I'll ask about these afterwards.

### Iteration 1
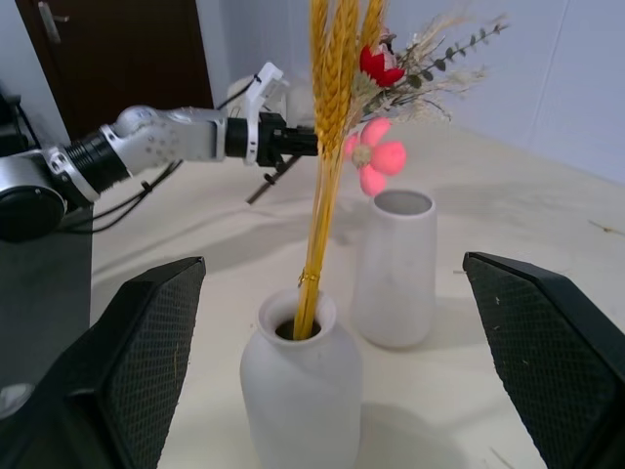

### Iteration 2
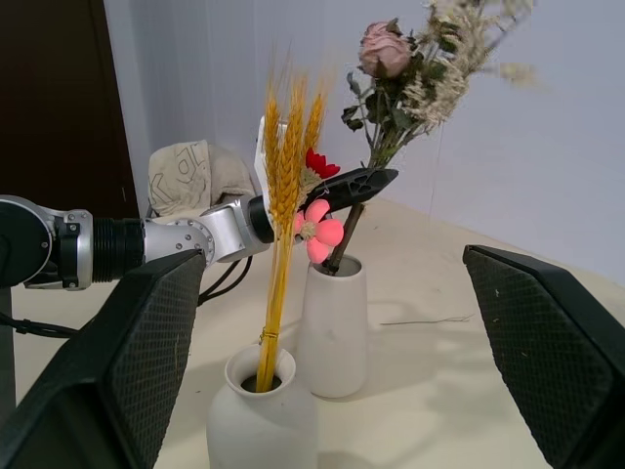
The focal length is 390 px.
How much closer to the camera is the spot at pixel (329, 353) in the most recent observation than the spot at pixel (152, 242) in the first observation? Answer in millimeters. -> 157 mm
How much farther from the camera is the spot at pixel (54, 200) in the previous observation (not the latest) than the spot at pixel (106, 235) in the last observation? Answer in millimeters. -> 65 mm
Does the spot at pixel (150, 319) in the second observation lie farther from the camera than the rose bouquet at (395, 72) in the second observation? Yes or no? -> No
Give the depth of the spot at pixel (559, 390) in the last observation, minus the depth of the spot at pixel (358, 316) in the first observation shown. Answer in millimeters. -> -289 mm
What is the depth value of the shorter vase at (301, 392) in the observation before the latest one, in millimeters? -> 211 mm
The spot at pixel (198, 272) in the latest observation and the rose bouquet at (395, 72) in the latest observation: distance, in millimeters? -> 234 mm
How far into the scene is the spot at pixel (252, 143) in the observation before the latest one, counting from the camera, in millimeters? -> 426 mm
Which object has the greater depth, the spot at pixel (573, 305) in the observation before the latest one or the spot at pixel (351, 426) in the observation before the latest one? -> The spot at pixel (351, 426) in the observation before the latest one
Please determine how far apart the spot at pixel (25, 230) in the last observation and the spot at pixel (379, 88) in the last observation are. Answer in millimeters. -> 265 mm
